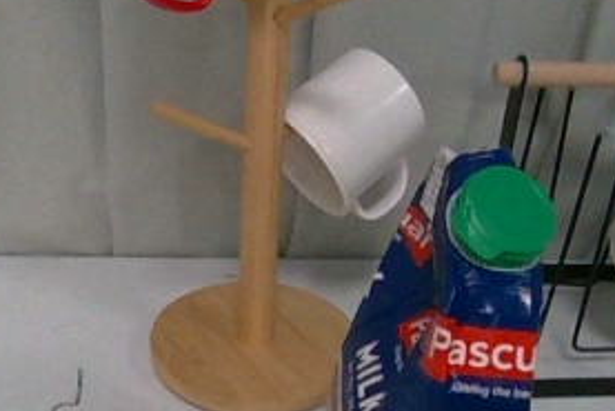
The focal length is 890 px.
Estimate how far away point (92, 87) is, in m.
0.546
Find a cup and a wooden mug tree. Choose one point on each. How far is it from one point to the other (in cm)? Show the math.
Cup: pixel (356, 118), depth ≈ 46.5 cm
Wooden mug tree: pixel (247, 349), depth ≈ 52.1 cm
Gap across the image ≈ 13.8 cm
Depth gap = 52.1 - 46.5 = 5.6 cm
Straight-line distance = sqrt(gap across the image^2 + depth gap^2) = sqrt(13.8^2 + 5.6^2) = 14.9 cm
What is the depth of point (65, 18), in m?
0.519
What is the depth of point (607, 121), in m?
0.544
